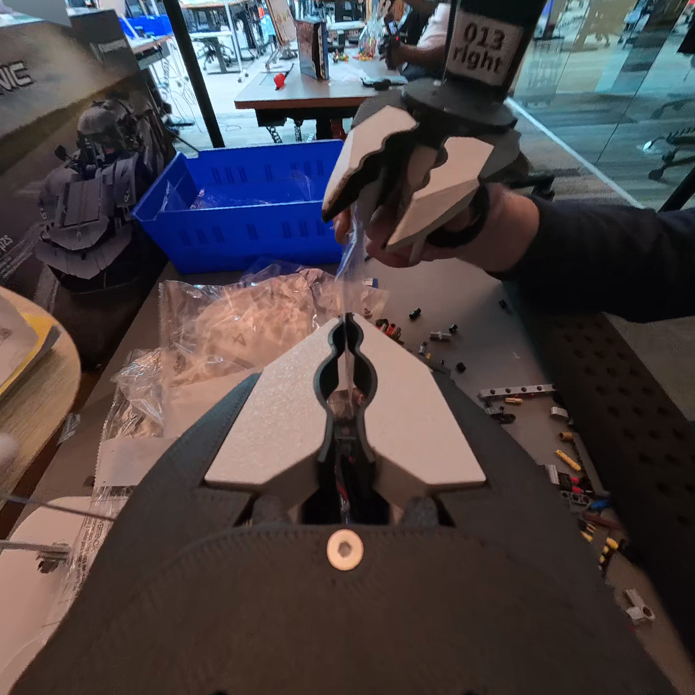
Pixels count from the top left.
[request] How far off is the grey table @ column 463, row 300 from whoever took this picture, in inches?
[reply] Roughly 15.5 inches from the viewpoint.
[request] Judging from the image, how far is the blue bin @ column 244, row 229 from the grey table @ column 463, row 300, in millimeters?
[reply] About 310 millimeters.
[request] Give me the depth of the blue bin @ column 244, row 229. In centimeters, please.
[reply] 39.3 centimeters or so.
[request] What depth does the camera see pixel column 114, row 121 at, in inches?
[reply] 14.6 inches from the camera.
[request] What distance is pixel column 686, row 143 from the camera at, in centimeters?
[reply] Maybe 226.6 centimeters.
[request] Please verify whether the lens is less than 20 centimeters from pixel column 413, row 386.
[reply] Yes
